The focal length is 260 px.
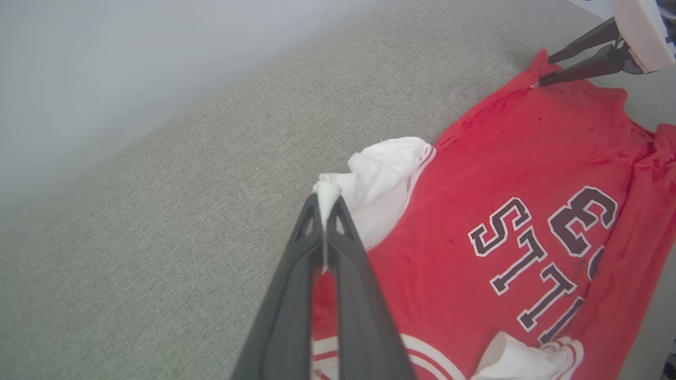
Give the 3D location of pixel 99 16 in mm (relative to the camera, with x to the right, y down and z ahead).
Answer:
(-304, -209, 312)

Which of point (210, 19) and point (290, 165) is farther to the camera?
point (210, 19)

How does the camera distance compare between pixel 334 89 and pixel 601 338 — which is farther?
pixel 334 89

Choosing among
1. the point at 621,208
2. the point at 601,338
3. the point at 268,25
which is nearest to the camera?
the point at 601,338

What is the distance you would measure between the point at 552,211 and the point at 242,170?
0.298 meters

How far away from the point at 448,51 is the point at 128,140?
21.21 inches

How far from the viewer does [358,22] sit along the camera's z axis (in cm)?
38.9

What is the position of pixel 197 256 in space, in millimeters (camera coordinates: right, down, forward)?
(-118, 64, 217)

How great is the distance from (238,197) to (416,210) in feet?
0.535

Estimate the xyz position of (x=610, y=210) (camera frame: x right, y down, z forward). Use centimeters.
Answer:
(26.2, 3.0, 23.8)

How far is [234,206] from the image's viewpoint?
0.780 ft

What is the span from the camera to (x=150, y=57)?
0.385 m

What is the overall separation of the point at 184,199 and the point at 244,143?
3.15 inches

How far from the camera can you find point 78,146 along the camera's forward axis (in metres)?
0.404

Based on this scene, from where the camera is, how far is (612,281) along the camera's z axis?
0.680 ft

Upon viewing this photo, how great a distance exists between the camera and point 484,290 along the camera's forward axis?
0.205 meters

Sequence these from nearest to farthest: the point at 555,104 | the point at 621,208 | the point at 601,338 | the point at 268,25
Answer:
the point at 601,338 → the point at 621,208 → the point at 555,104 → the point at 268,25

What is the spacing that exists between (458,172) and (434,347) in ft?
0.497

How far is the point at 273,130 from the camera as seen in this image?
282 millimetres

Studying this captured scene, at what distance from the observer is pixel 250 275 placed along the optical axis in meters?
0.210

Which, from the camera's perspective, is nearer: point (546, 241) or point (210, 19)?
point (546, 241)

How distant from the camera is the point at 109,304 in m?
0.200

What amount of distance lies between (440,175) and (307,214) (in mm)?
190
